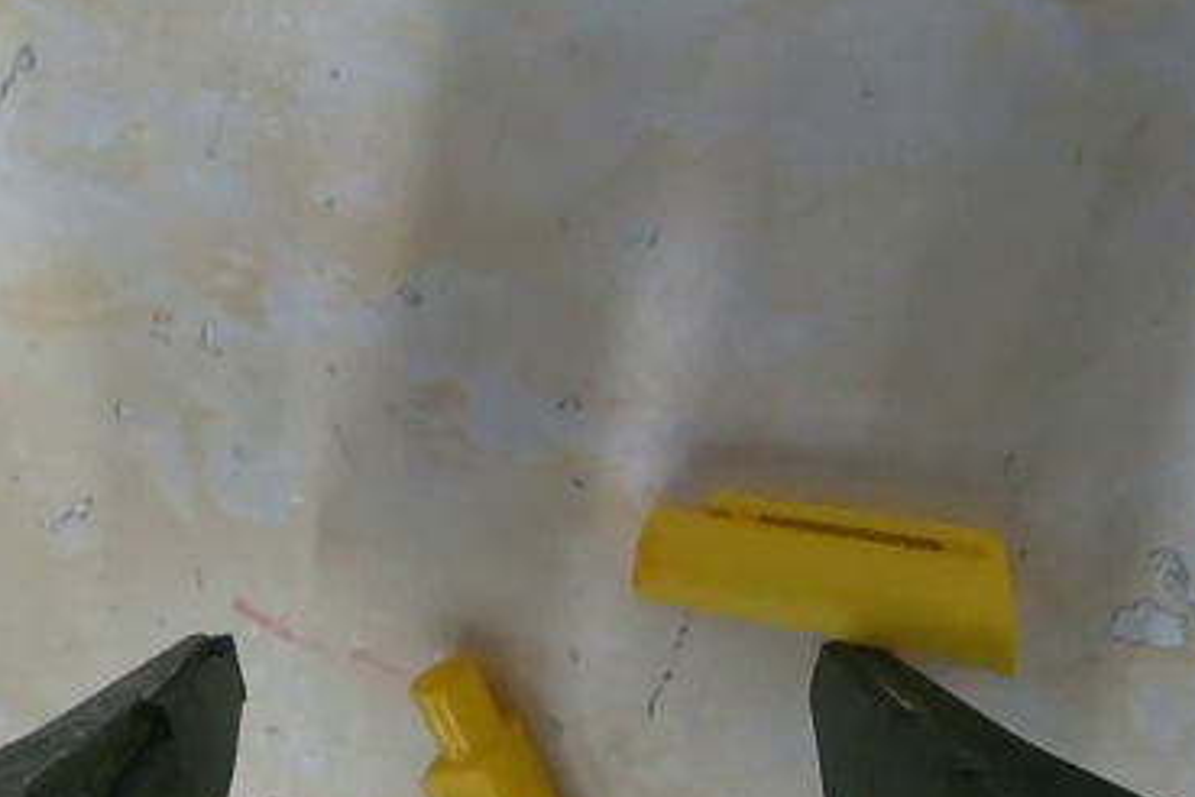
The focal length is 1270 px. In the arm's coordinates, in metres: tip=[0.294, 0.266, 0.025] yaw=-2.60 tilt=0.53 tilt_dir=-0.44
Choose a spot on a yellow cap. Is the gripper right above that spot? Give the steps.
Yellow cap: at (487, 785)
Spot straight below the gripper: (563, 607)
Offset right in the image ≈ -0.006 m
Offset up in the image ≈ -0.022 m
Image right, in the arm's axes = (cos(yaw), sin(yaw)) = (cos(-2.60), sin(-2.60)) = (-0.857, -0.516)
Image up, in the arm's axes = (-sin(yaw), cos(yaw)) = (0.516, -0.857)
Move = offset right · image right + offset up · image up = -0.006 · (-0.857, -0.516) + (-0.022) · (0.516, -0.857) = (-0.006, 0.022) m
Target = tip + move = (0.294, 0.266) + (-0.006, 0.022) = (0.288, 0.288) m
Distance to move = √((-0.006)² + 0.022²) = 0.023 m
Lined up (within 0.02 m)? 0.023 ≥ 0.02, so no
